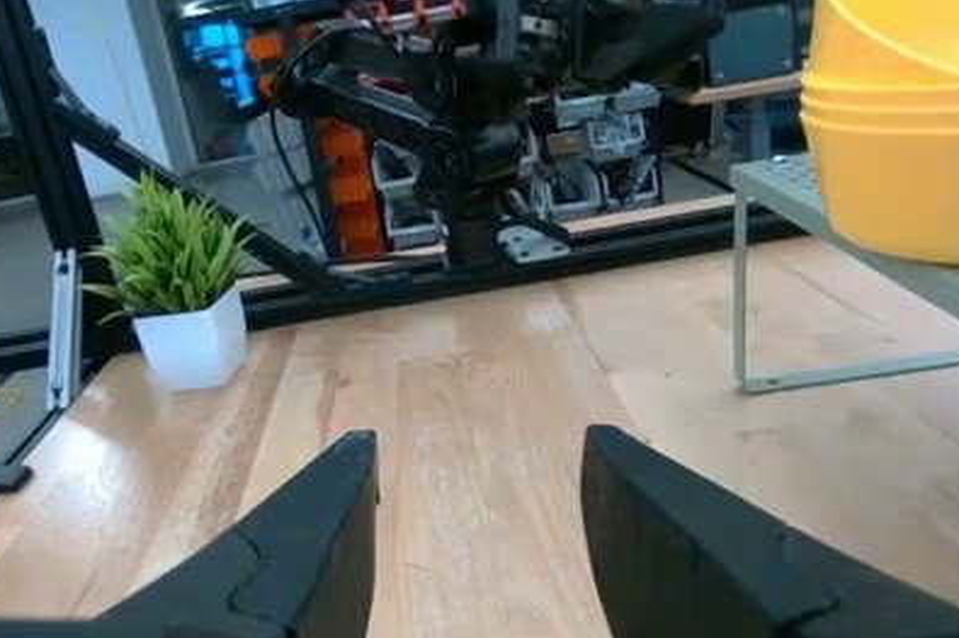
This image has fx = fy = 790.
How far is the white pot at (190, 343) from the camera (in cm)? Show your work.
Physical size ≈ 8.0 cm
Edges: (148, 362), (245, 329)
Size in the image = √((245 − 148)² + (362 − 329)²) = 102 px
Distance = focal length × physical size ÷ size in the image = 790 × 8.0 ÷ 102 = 62.0 cm
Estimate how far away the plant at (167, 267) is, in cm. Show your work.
Physical size ≈ 10.1 cm
Edges: (105, 239), (224, 293)
Size in the image = √((224 − 105)² + (293 − 239)²) = 131 px
Distance = focal length × physical size ÷ size in the image = 790 × 10.1 ÷ 131 = 60.9 cm
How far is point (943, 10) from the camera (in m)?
0.284
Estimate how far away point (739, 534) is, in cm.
7.3
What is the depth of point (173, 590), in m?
0.062
